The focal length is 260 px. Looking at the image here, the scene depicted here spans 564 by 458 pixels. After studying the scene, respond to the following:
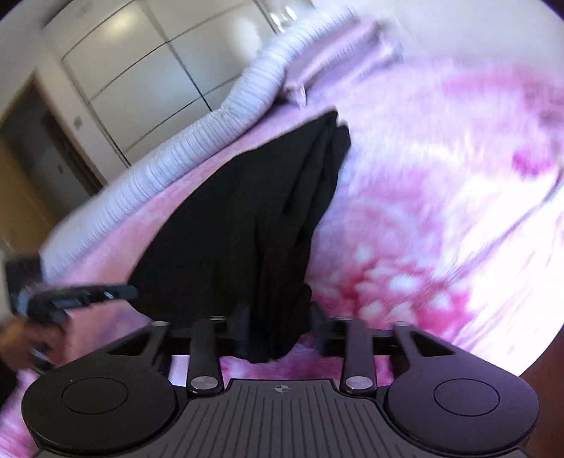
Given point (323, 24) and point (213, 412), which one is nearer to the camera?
point (213, 412)

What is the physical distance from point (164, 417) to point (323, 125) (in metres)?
0.338

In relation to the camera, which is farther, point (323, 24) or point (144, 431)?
point (323, 24)

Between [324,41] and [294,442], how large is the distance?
748mm

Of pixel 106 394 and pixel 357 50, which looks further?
pixel 357 50

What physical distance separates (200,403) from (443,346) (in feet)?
0.228

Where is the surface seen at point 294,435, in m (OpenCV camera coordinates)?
(0.002, 0.036, 0.041)

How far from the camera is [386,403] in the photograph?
1.88 inches

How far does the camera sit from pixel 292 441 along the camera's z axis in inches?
1.56

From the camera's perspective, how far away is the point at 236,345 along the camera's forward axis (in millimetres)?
82

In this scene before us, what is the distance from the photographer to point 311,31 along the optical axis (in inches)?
19.38

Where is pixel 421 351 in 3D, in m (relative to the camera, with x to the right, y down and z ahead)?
(0.042, 0.033, 0.069)

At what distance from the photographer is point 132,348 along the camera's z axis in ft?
0.221

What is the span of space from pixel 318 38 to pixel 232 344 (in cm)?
71.2

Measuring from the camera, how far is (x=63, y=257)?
0.639m

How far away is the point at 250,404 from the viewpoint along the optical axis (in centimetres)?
4.9

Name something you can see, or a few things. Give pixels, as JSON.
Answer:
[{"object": "black garment", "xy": [254, 218]}]

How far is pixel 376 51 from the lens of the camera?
566mm
